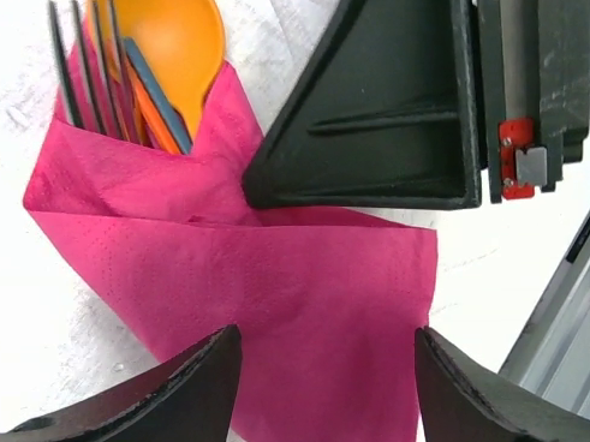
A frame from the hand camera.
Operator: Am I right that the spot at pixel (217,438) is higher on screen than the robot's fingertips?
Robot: No.
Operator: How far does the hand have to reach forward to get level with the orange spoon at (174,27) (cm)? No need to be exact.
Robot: Approx. 8 cm.
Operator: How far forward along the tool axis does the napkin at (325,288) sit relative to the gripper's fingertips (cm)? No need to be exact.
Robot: Approx. 1 cm.
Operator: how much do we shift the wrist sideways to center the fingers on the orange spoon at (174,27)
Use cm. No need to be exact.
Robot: 5 cm to the left.
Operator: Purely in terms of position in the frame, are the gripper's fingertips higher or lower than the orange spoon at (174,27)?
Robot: Lower.
